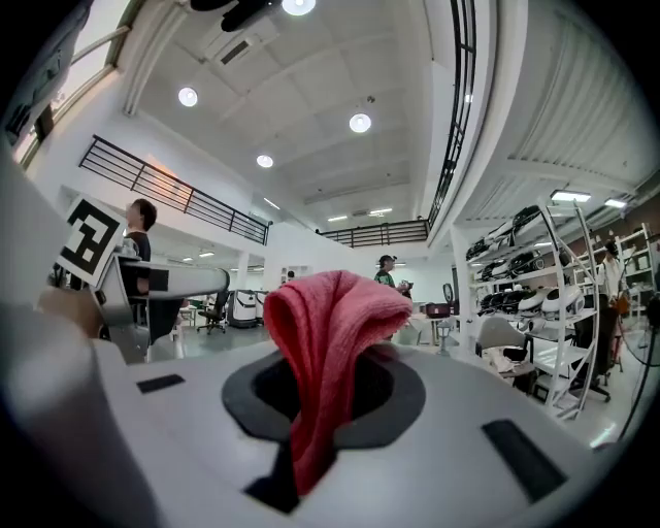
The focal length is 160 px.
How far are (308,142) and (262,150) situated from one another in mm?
1649

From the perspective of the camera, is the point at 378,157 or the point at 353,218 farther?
the point at 353,218

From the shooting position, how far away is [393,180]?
581.5 centimetres

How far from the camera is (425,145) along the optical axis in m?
3.355

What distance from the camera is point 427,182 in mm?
4332

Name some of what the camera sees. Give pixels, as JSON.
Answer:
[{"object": "pink-red cloth", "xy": [325, 340]}]

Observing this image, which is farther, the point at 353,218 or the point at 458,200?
the point at 353,218

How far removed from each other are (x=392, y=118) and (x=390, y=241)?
13.148 ft

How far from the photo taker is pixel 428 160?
11.692 feet

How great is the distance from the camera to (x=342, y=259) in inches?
172.47

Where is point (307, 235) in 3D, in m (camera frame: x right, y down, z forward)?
(-0.670, -0.713, 4.905)

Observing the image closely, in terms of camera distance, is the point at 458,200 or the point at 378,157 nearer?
the point at 458,200

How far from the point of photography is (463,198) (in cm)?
195.5

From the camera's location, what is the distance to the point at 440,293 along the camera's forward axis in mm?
5056

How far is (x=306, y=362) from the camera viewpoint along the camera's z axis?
72mm

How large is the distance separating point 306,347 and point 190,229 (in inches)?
197.35

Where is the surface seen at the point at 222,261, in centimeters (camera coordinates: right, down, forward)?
(-417.1, 13.8, 541.0)

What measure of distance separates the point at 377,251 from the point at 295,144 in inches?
183.36
